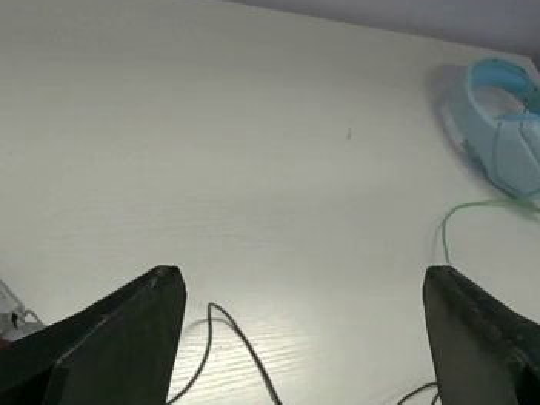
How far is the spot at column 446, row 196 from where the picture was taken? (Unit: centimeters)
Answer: 69.2
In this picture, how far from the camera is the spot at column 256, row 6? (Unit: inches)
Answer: 28.7
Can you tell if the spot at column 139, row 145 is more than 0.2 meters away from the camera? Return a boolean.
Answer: true
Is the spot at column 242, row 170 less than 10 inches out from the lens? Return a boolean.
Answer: false
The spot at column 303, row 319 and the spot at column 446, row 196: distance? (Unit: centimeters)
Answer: 26.8
